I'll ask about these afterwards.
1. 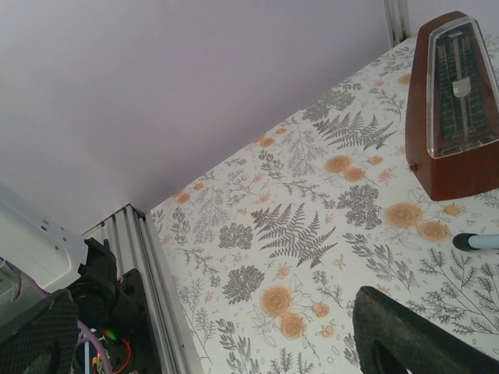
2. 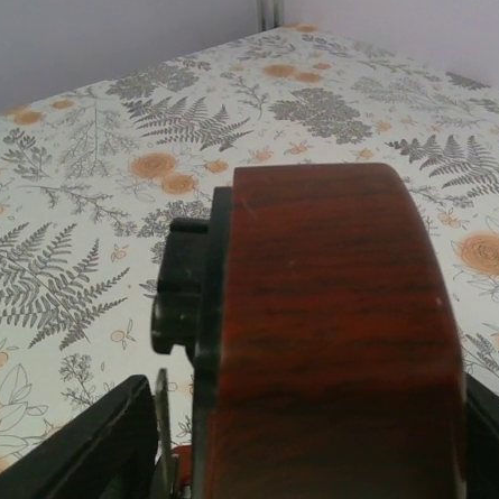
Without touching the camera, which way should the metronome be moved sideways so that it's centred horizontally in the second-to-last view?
left
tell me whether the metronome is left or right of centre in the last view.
right
